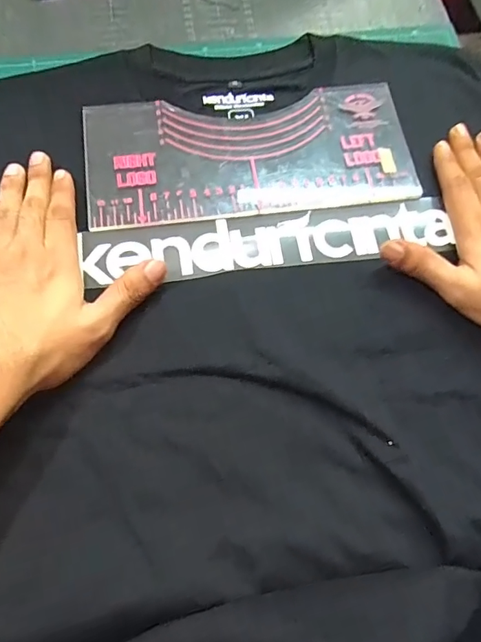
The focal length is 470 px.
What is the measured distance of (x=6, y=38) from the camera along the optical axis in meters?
0.419

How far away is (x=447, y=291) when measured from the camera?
0.322m

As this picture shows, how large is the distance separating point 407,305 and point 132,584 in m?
0.255

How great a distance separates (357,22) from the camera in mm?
450

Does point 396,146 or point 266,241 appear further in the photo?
point 396,146

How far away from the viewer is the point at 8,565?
0.872 feet

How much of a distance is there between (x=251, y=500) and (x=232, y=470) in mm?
21

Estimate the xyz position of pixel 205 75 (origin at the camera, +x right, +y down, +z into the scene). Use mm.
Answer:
(-30, -213, 404)

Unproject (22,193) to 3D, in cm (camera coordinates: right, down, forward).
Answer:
(-16.0, -9.3, 34.1)

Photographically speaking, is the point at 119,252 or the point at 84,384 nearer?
the point at 84,384

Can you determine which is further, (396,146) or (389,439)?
(396,146)

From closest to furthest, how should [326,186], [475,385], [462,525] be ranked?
[462,525], [475,385], [326,186]

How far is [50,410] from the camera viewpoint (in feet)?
0.958

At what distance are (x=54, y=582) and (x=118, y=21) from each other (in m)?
0.460

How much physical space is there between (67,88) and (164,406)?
27.9 cm

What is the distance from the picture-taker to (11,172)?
350 millimetres

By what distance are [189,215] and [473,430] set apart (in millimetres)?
249

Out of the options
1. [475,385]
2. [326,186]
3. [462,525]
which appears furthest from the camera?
[326,186]

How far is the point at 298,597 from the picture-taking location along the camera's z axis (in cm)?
25.8

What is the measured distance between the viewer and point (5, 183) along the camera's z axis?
0.346m

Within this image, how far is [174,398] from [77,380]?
6.3 centimetres

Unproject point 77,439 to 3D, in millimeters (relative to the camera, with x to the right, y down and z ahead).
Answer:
(-101, 74, 290)

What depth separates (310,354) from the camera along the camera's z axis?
1.041 feet
